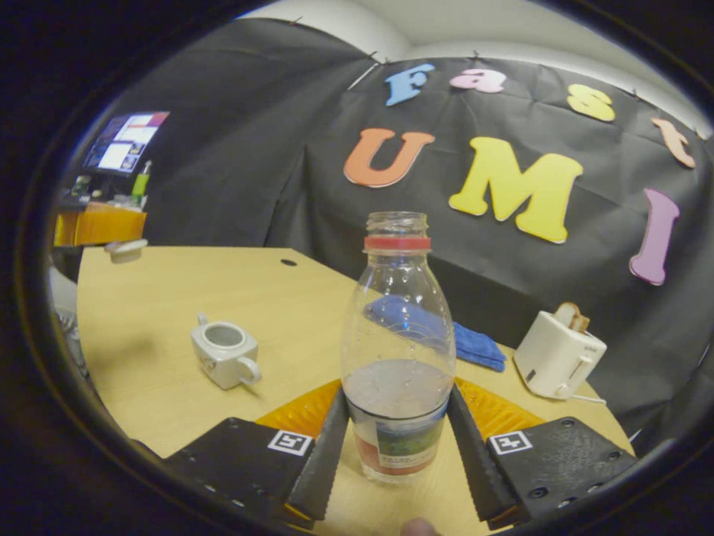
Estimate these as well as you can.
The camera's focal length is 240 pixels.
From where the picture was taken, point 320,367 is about 0.333 m away.
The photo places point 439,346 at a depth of 0.095 m.
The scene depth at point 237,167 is 0.867 m.
